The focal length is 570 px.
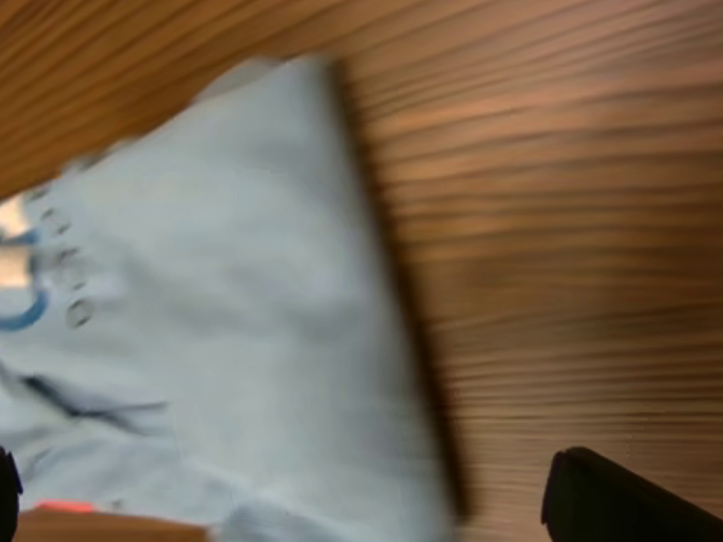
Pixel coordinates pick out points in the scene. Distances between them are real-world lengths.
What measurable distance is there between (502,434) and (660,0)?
14.6 centimetres

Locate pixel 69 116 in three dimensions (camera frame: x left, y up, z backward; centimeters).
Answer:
(13.9, 7.4, -25.4)

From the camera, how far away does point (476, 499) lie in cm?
22.8

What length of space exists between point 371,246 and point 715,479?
0.13 metres

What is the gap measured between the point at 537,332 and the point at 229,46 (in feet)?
0.51

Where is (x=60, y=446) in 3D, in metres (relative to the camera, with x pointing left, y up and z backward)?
(0.169, -0.099, -0.299)

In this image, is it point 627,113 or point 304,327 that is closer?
point 627,113

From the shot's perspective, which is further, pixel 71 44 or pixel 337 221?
pixel 71 44

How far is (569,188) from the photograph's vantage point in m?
0.19

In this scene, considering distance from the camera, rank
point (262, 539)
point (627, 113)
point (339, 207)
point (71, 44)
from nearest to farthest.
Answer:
point (627, 113), point (339, 207), point (71, 44), point (262, 539)

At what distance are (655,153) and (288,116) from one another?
0.12m

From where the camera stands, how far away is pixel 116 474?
289 millimetres

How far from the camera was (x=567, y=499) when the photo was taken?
0.10 metres

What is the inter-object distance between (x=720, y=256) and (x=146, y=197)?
21.3 centimetres

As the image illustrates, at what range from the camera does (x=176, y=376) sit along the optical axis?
0.26 m

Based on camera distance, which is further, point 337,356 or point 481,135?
point 337,356

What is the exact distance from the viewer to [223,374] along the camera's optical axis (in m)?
0.25

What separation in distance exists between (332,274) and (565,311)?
83 millimetres

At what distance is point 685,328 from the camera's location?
187 millimetres

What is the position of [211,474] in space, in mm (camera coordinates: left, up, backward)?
(72, -97, -264)

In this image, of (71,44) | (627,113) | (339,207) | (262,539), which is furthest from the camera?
(262,539)

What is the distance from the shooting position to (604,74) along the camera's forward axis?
0.580 ft

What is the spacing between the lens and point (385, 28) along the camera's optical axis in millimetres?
195
